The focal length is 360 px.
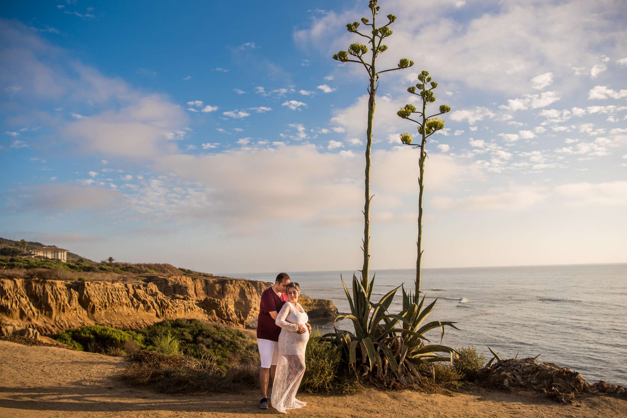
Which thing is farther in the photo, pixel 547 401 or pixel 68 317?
pixel 68 317

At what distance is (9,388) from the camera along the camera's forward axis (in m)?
5.09

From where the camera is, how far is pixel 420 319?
252 inches

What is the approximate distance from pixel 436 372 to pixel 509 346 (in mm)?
17184

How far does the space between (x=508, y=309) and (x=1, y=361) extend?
39.5 meters

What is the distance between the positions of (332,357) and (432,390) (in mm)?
1658

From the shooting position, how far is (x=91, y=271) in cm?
2114

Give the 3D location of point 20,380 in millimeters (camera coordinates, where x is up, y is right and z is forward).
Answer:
(-2590, -4413, 5441)

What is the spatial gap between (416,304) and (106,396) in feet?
16.3

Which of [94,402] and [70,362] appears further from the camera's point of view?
[70,362]

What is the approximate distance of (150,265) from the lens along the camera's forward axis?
34.3 m

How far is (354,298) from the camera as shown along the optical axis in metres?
6.24

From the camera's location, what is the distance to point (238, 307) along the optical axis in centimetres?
2700

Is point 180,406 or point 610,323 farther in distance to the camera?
point 610,323

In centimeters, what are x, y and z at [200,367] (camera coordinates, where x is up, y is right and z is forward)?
(-282, -201, 639)

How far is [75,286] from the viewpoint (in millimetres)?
11781

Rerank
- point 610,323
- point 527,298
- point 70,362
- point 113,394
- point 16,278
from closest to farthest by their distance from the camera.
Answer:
point 113,394, point 70,362, point 16,278, point 610,323, point 527,298

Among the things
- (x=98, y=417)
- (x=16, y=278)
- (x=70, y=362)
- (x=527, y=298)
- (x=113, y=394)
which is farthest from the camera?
(x=527, y=298)

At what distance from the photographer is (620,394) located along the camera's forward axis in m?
5.67

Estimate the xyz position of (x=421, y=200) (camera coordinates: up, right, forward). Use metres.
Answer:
(0.16, 1.98, 6.63)

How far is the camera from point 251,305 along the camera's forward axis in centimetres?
2755

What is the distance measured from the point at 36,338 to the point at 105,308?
348 cm

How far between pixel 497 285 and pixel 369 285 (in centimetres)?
7604
